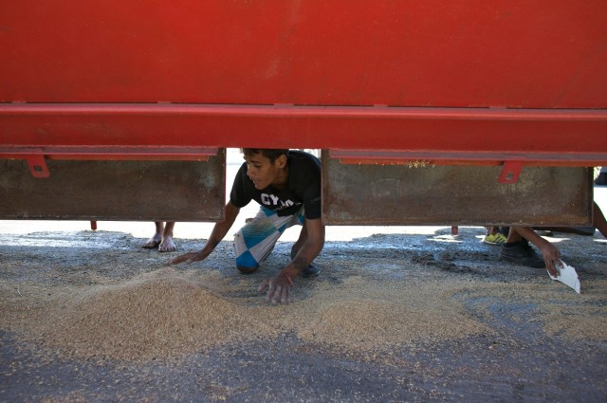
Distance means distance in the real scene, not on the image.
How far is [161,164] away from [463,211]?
150cm

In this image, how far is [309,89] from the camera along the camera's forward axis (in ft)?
5.03

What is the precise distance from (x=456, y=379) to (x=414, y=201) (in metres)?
0.93

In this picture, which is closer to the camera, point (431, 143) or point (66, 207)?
point (431, 143)

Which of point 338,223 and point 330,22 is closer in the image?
point 330,22

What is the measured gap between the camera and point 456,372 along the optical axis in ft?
5.62

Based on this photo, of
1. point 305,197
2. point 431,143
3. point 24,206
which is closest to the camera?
point 431,143

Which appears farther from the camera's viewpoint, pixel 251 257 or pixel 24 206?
pixel 251 257

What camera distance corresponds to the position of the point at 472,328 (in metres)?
2.10

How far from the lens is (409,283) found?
2922 millimetres

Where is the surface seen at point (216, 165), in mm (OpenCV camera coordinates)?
(-424, -176, 2387)

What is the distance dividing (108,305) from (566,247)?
12.3ft

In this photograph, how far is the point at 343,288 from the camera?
9.09 ft

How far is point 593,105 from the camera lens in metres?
1.58

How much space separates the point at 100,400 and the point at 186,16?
3.84ft

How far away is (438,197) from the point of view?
2369 mm

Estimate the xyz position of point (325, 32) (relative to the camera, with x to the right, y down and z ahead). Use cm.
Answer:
(6, -48, 139)

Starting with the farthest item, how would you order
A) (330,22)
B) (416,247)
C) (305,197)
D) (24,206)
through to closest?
(416,247)
(305,197)
(24,206)
(330,22)

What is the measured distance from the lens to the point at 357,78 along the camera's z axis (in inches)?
59.2

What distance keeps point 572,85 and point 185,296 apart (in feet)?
5.62

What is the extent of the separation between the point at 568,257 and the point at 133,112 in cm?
347

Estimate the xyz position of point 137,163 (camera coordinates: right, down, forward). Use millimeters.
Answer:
(-822, -187, 2412)

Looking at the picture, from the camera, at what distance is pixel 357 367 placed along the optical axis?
5.70 ft
